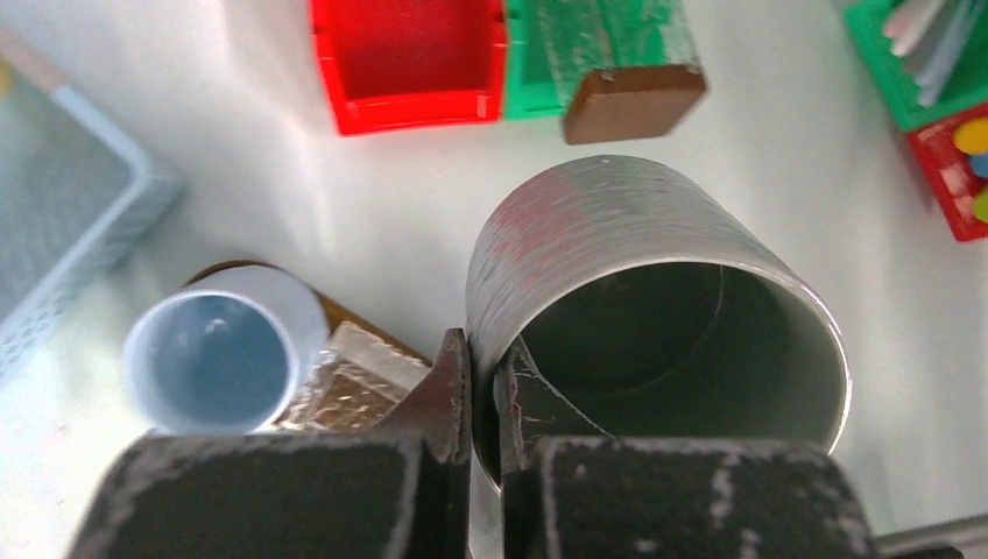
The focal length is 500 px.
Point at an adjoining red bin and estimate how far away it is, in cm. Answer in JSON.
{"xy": [409, 52], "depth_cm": 38.5}
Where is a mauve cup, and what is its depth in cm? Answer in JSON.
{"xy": [677, 331], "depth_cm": 17.7}
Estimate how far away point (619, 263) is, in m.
0.104
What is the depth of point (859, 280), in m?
0.480
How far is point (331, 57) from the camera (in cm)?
30.8
